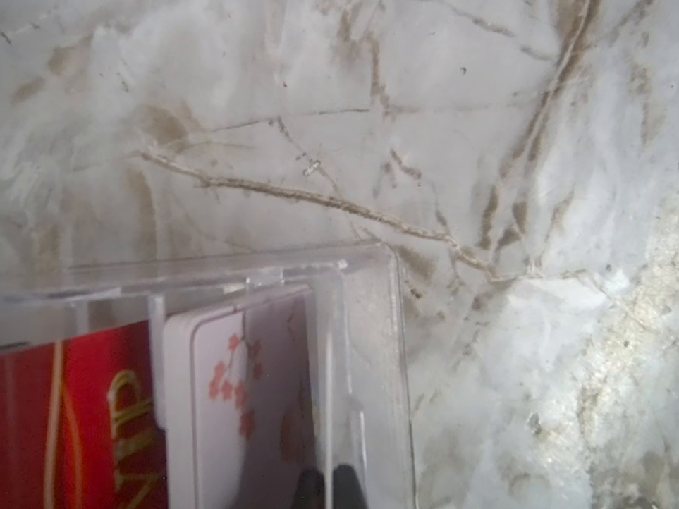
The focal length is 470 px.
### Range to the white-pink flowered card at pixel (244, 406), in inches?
The white-pink flowered card at pixel (244, 406) sits about 3.6 inches away.

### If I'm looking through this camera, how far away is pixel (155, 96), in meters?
Around 0.132 meters.

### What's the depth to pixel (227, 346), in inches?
About 3.4 inches from the camera.

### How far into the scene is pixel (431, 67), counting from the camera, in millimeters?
That's 135 millimeters.

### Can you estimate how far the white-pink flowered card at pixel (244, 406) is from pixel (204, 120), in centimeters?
Around 7.7 centimeters, point to point.

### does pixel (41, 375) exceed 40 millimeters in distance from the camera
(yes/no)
Yes

